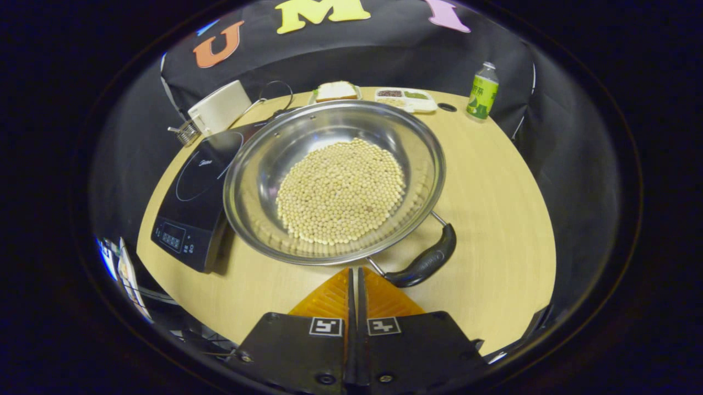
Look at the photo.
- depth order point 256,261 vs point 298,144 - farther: Point 298,144
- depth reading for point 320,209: 21.5 centimetres
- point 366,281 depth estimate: 11.7 centimetres
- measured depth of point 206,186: 22.9 centimetres
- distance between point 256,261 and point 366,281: 16.7 centimetres
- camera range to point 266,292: 17.6 centimetres
